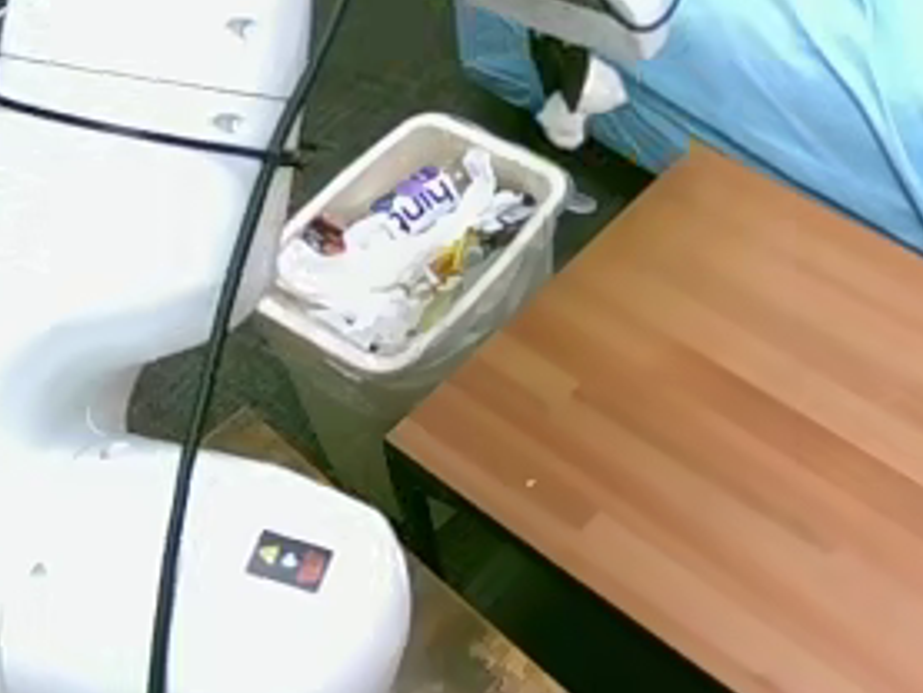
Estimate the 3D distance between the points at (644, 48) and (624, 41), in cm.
2.0
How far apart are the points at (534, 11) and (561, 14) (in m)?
0.03
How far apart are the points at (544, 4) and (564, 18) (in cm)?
2.2
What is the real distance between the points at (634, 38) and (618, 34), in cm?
1.7
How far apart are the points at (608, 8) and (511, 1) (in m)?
0.10
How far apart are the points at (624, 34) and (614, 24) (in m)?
0.01
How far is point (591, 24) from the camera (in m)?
1.09
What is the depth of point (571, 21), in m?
1.10
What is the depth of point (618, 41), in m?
1.08
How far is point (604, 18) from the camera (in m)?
1.08
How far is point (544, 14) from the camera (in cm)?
111.8
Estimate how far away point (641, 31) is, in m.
1.06
